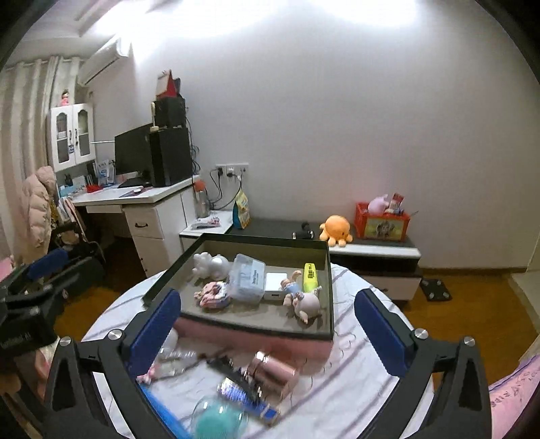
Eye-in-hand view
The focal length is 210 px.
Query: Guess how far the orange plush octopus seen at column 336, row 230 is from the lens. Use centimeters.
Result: 106.8
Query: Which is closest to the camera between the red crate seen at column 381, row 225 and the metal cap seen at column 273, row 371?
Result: metal cap
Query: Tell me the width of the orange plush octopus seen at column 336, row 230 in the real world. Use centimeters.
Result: 16.7
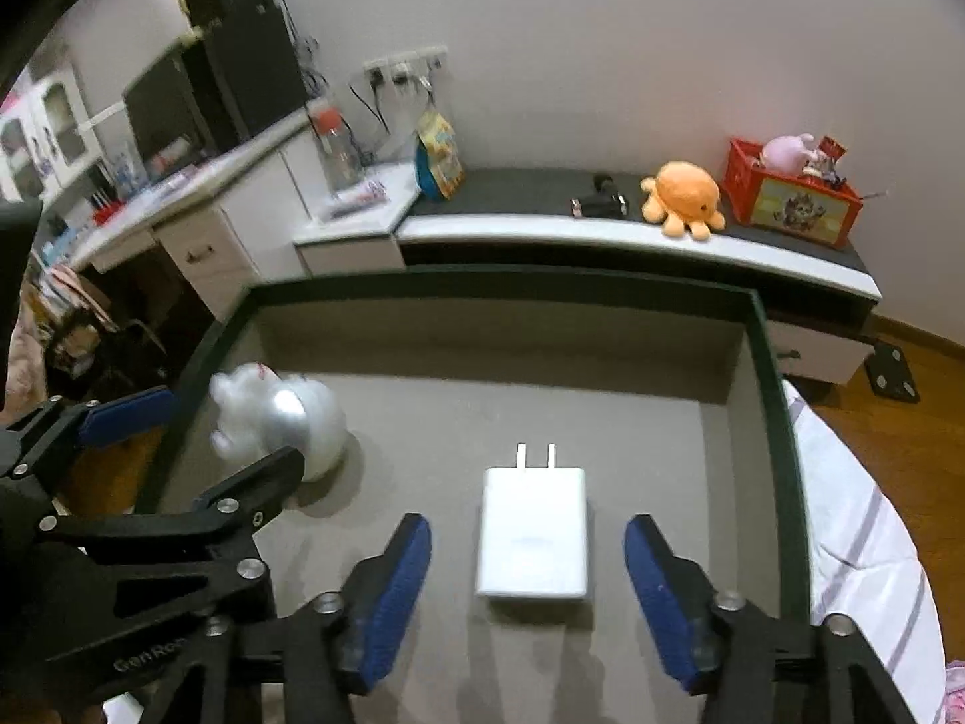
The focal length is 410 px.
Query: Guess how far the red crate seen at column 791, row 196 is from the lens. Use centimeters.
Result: 67.6
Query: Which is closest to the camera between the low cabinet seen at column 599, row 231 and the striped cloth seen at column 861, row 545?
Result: striped cloth
